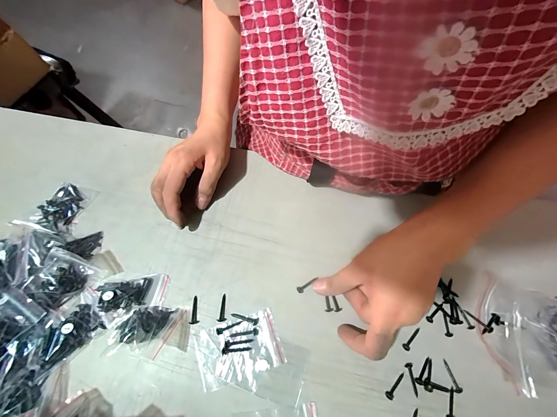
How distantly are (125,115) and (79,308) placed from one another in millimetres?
1611

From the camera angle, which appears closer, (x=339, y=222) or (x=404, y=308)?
(x=404, y=308)

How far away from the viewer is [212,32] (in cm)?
35.2

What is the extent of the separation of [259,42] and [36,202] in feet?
1.197

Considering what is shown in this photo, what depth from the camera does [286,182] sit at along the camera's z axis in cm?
36.5

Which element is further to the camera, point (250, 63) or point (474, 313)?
point (474, 313)

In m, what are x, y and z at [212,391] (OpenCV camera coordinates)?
(-0.069, 0.191, 0.258)

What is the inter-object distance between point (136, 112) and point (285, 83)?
1.766 metres

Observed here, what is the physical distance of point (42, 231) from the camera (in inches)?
12.31

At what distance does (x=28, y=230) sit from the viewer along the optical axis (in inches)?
12.30

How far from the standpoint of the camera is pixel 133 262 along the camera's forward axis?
0.316 metres

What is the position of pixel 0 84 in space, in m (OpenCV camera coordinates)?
(-0.807, -0.361, 0.716)

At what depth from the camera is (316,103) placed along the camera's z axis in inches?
8.32

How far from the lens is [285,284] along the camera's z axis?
11.97 inches

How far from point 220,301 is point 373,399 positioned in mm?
194

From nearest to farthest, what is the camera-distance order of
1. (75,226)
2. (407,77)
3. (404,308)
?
(407,77)
(404,308)
(75,226)

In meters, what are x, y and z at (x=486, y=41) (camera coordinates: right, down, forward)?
(0.113, -0.091, 0.134)

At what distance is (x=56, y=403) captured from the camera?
0.827 ft

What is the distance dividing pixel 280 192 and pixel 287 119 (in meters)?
0.149

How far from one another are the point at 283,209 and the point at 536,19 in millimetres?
274

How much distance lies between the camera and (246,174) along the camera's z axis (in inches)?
14.60

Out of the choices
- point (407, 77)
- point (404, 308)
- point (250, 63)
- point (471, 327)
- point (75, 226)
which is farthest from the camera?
point (75, 226)
